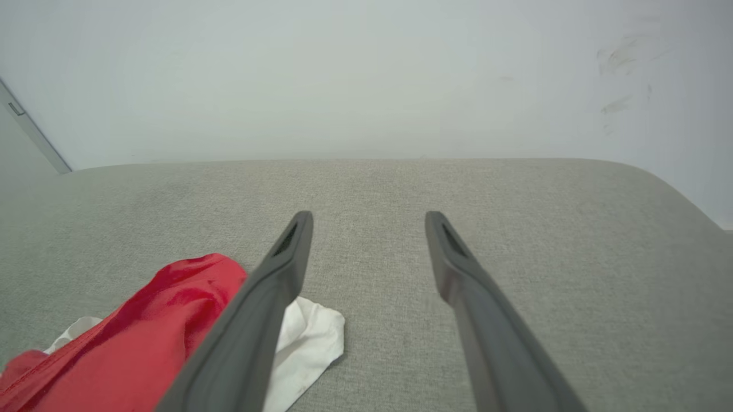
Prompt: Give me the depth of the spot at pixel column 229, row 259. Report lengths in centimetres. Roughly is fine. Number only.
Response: 27

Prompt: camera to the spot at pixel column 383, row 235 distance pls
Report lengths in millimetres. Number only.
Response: 293

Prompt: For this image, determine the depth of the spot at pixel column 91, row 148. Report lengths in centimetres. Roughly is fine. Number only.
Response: 74

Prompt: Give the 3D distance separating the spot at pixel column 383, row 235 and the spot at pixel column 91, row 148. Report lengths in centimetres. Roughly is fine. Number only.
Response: 91

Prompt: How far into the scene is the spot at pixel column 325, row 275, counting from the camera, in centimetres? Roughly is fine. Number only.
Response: 26

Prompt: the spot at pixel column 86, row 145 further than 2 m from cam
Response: no

